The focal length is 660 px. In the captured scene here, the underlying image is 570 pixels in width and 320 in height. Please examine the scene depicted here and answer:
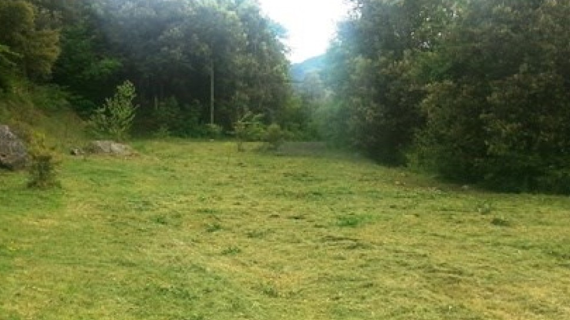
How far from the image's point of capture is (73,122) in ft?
90.1

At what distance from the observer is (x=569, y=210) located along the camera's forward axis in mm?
12125

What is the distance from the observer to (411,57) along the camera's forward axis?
78.1 ft

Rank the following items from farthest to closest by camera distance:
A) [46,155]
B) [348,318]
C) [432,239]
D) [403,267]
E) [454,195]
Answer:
[454,195], [46,155], [432,239], [403,267], [348,318]

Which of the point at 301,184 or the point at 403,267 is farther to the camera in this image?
the point at 301,184

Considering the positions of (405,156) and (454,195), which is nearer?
(454,195)

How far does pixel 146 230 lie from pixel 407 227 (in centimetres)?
407

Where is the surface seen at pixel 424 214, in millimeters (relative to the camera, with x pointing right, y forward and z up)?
(2450, 11648, -957)

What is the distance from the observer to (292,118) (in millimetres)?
37895

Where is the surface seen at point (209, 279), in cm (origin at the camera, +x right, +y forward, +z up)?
(-82, 708, -130)

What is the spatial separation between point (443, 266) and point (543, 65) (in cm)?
811

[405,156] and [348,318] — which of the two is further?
[405,156]

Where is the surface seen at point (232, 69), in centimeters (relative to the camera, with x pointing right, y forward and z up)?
(-271, 3423, 469)

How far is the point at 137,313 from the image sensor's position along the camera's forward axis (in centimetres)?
583

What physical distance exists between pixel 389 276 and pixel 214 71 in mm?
28317

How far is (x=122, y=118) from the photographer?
22.4m

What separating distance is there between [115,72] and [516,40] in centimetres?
2391

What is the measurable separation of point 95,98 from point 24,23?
39.2 ft

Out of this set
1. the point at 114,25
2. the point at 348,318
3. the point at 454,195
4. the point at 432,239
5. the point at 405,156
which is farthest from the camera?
the point at 114,25

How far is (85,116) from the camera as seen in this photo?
3091 cm

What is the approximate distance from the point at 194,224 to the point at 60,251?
9.63 feet

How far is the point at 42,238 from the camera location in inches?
321

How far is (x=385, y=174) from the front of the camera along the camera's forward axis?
18.6 metres
